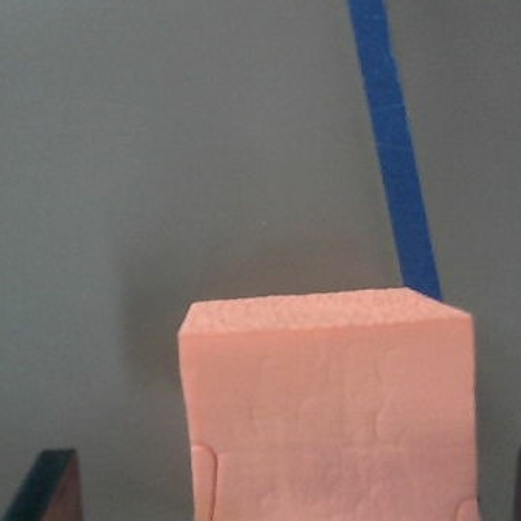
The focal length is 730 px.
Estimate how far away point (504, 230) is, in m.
0.201
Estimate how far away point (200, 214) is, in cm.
19.8
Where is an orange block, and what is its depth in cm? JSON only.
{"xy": [332, 400], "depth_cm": 14.3}
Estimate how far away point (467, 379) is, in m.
0.143
